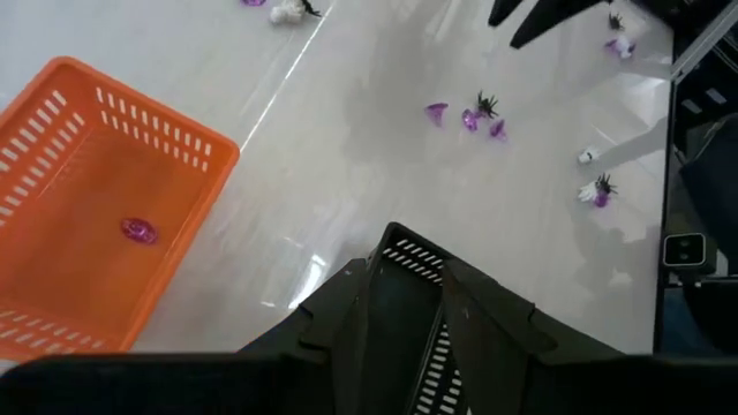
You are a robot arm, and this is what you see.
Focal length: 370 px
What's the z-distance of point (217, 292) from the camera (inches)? 11 inches.
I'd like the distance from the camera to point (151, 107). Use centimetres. Approximately 23 centimetres.
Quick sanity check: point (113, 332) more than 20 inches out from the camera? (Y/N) N
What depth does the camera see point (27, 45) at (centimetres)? It's about 26 centimetres away.
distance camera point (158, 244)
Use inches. Looks like 10 inches.
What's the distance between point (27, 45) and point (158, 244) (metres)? Best guess: 0.17 metres.
